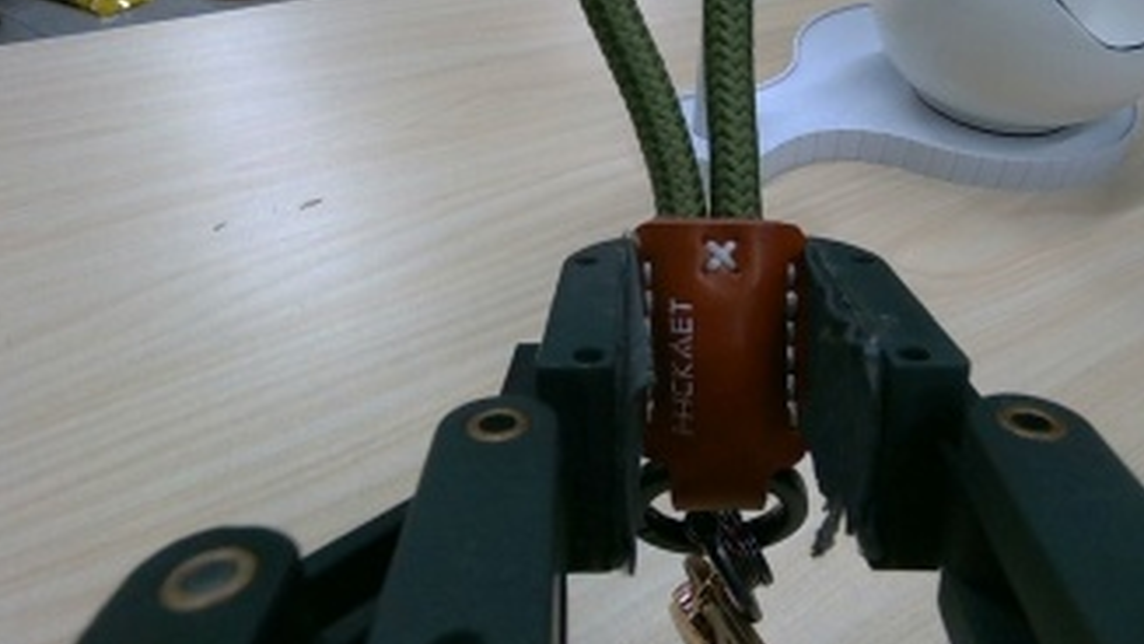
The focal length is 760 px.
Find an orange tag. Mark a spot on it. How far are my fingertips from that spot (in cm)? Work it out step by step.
Where the fingertips would meet: at (722, 299), depth: about 11.4 cm
Orange tag: at (722, 264), depth: about 9.8 cm
Ahead = object depth - fingertip depth = 9.8 - 11.4 = -1.6 cm
Right of the fingertips: about -0.1 cm
Down from the fingertips: about -0.6 cm
Distance = sqrt(ahead^2 + right^2 + down^2) = sqrt((-1.6)^2 + (-0.1)^2 + (-0.6)^2) = 1.7 cm
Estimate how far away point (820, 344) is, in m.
0.09
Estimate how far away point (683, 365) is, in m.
0.10
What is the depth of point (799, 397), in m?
0.10
